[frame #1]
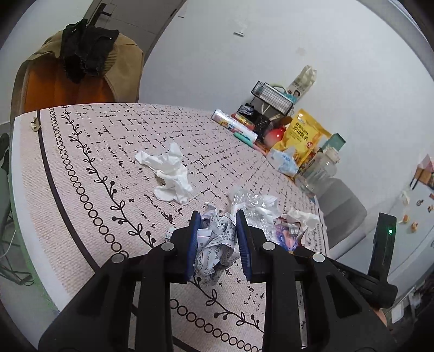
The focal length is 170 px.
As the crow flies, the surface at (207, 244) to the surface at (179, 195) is 0.123 meters.
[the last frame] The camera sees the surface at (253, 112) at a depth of 0.973 meters.
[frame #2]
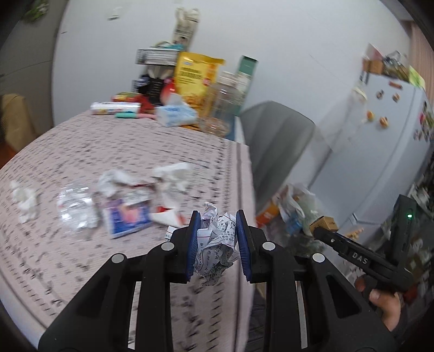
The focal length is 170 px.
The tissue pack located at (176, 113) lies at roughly 0.534 meters from the camera.
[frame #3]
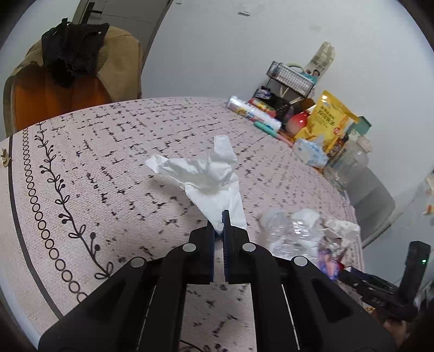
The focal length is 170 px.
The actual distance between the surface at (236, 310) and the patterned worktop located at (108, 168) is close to 0.204 meters.
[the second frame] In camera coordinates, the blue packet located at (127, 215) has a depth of 0.217 meters.
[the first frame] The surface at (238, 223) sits 0.112 meters from the camera.
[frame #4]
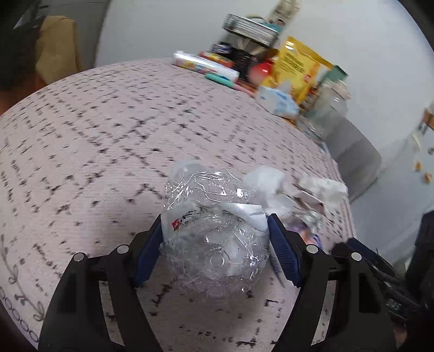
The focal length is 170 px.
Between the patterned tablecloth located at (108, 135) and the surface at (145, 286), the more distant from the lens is the patterned tablecloth located at (108, 135).
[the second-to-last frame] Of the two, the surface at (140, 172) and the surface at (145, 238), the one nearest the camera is the surface at (145, 238).
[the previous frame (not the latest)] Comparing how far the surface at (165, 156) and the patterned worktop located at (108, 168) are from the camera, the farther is the surface at (165, 156).
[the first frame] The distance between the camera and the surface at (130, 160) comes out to 0.228 meters.
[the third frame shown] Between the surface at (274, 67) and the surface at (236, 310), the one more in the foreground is the surface at (236, 310).
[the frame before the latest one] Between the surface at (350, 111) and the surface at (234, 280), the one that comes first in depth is the surface at (234, 280).
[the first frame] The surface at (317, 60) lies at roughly 0.790 meters from the camera.
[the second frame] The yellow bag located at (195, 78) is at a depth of 0.633 meters.
